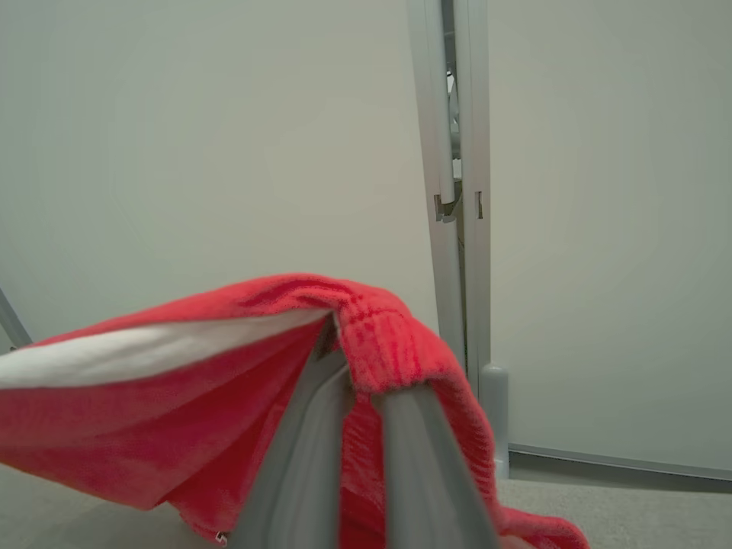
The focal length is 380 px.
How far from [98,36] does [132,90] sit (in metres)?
0.085

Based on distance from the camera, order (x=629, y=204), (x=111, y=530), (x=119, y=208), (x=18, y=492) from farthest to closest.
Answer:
(x=119, y=208) > (x=629, y=204) > (x=18, y=492) > (x=111, y=530)

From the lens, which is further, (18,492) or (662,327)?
(662,327)

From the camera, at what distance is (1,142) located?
604 mm

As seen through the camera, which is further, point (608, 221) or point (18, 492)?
point (608, 221)

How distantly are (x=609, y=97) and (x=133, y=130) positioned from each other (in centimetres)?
62.5

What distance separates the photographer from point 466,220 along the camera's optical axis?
0.490 m

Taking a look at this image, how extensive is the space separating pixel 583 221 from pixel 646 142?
0.331ft

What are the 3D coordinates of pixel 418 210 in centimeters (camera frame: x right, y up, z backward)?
(6.9, 8.5, -50.4)

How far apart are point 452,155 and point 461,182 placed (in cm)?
3.5

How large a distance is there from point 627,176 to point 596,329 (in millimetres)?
195

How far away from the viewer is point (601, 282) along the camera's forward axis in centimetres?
47.6

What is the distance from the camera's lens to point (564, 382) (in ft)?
1.774

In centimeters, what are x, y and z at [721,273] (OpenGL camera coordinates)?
(41.1, 0.1, -43.9)

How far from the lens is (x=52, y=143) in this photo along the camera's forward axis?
0.582 meters

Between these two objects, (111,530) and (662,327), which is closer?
(111,530)

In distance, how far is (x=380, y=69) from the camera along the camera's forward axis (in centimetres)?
44.8

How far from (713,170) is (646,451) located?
1.301 ft

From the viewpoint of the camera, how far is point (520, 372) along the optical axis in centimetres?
55.1

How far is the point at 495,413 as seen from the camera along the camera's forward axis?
58.8cm

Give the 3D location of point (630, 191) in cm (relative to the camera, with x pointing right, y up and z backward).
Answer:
(29.7, 9.3, -43.1)

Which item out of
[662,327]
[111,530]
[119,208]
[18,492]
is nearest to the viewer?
[111,530]

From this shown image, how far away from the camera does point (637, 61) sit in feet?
1.262
